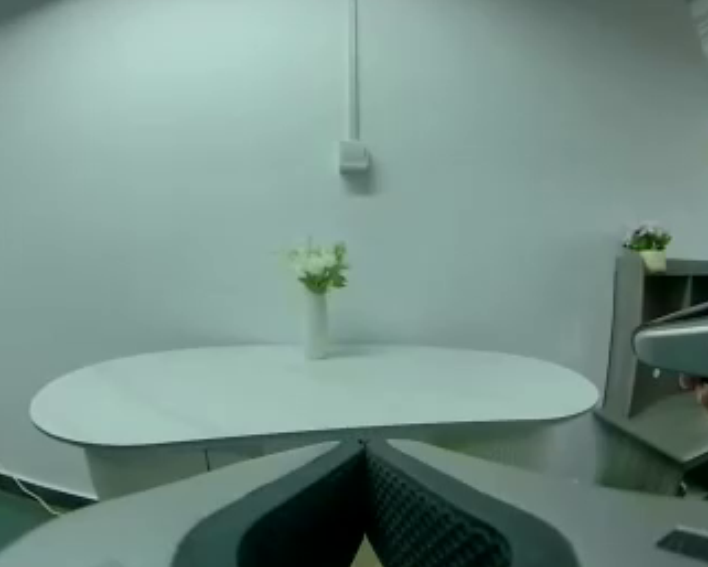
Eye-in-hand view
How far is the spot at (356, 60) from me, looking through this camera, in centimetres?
Roughly 94cm from the viewpoint.
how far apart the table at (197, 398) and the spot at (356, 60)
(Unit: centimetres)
Roughly 104cm.
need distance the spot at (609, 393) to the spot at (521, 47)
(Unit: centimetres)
The distance is about 133cm.
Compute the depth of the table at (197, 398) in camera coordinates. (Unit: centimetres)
56cm.
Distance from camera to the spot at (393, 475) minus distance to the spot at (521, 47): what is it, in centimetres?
Approximately -89cm.
